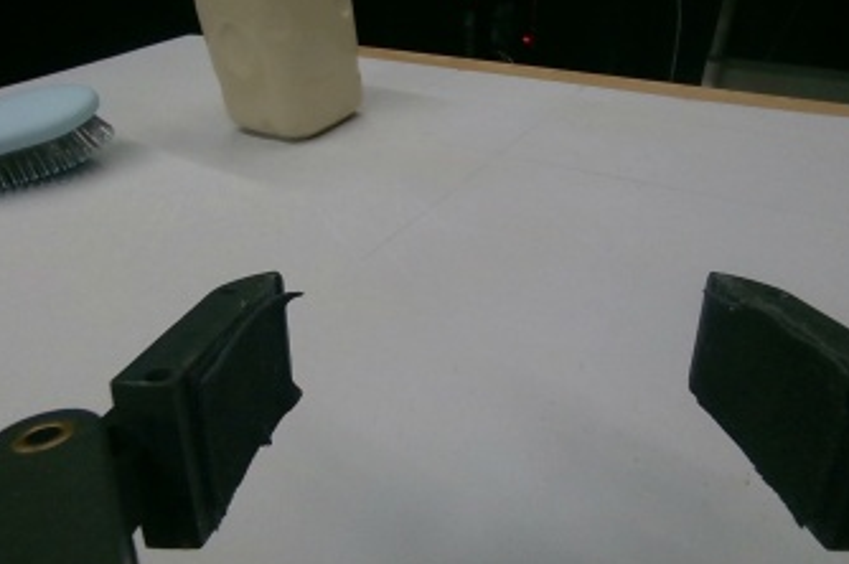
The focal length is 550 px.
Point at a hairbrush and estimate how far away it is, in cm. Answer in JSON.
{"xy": [6, 138], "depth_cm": 32.4}
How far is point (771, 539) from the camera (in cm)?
14.7
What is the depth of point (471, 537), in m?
0.152
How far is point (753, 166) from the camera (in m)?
0.319
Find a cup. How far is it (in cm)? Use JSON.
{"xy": [280, 54], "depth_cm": 34.2}
